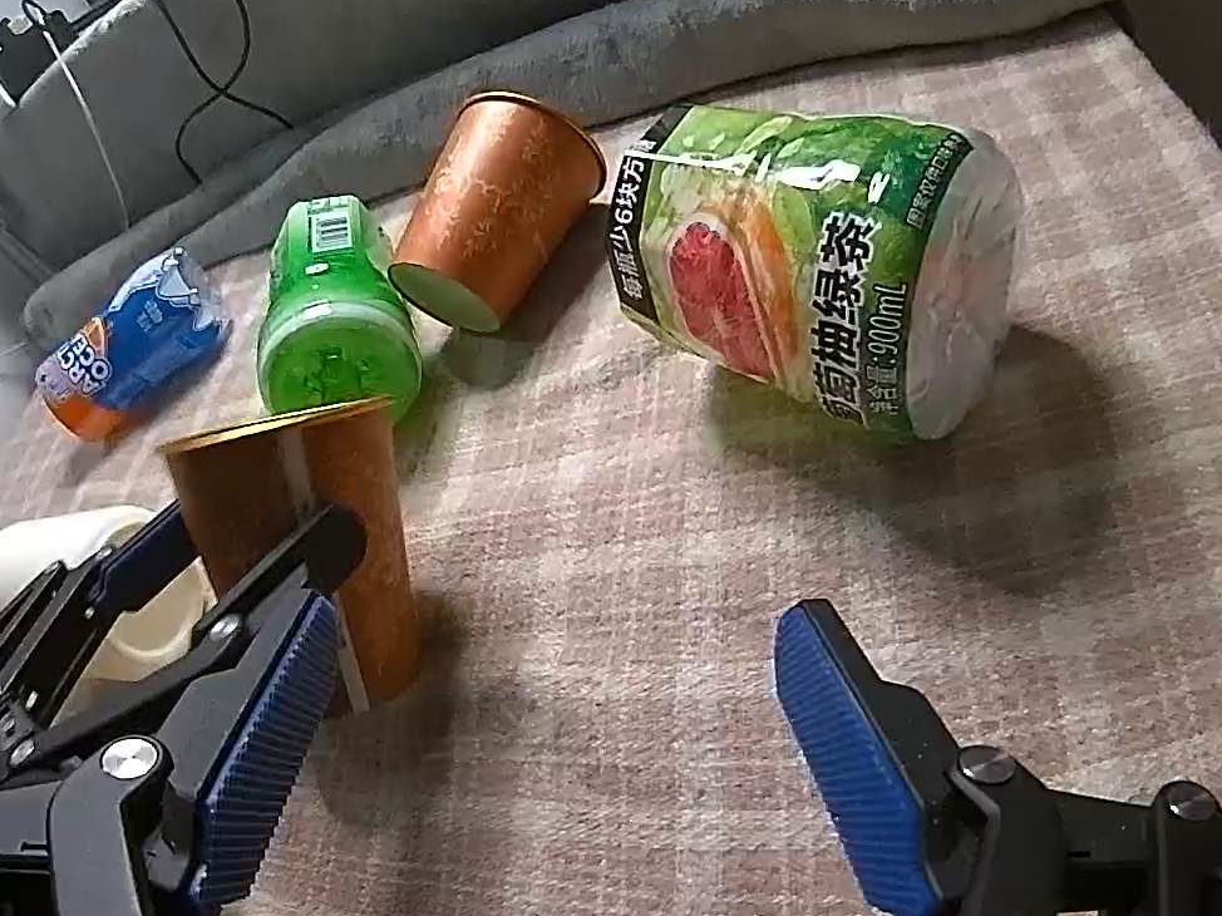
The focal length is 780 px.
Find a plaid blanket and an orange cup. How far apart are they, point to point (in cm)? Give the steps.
Plaid blanket: pixel (566, 868), depth ≈ 16.9 cm
Orange cup: pixel (517, 172), depth ≈ 28.9 cm
Difference in the image plane ≈ 20.7 cm
Depth difference = 28.9 - 16.9 = 12.0 cm
Distance = √(difference in the image plane² + depth difference²) = √(20.7² + 12.0²) = 23.9 cm
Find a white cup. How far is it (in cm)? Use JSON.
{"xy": [148, 636], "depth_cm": 25.9}
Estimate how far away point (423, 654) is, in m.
0.229
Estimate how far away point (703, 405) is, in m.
0.243
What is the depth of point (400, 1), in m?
0.386
